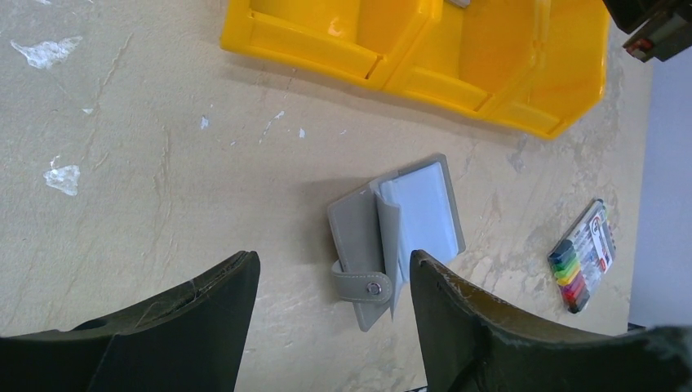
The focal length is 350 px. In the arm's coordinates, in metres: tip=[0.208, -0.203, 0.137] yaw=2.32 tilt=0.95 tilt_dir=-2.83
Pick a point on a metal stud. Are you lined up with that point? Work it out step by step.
Metal stud: pixel (374, 287)
Where the gripper would land if lowered vertically: (251, 232)
Offset right in the image ≈ 0.068 m
Offset up in the image ≈ -0.036 m
Image right, in the arm's axes = (cos(yaw), sin(yaw)) = (cos(2.32), sin(2.32)) = (-0.681, 0.732)
Image up, in the arm's axes = (-sin(yaw), cos(yaw)) = (-0.732, -0.681)
Move = offset right · image right + offset up · image up = 0.068 · (-0.681, 0.732) + (-0.036) · (-0.732, -0.681) = (-0.020, 0.074) m
New position = tip + move = (0.208, -0.203) + (-0.020, 0.074) = (0.188, -0.129) m
Length of the move = √((-0.020)² + 0.074²) = 0.077 m
Lined up (within 0.02 m)? 0.077 ≥ 0.02, so no
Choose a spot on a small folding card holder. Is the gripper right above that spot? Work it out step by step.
Small folding card holder: pixel (425, 216)
Where the gripper would land if lowered vertically: (251, 232)
Offset right in the image ≈ 0.156 m
Offset up in the image ≈ 0.009 m
Image right, in the arm's axes = (cos(yaw), sin(yaw)) = (cos(2.32), sin(2.32)) = (-0.681, 0.732)
Image up, in the arm's axes = (-sin(yaw), cos(yaw)) = (-0.732, -0.681)
Move = offset right · image right + offset up · image up = 0.156 · (-0.681, 0.732) + 0.009 · (-0.732, -0.681) = (-0.113, 0.108) m
New position = tip + move = (0.208, -0.203) + (-0.113, 0.108) = (0.095, -0.095) m
Length of the move = √((-0.113)² + 0.108²) = 0.156 m
Lined up (within 0.02 m)? 0.156 ≥ 0.02, so no
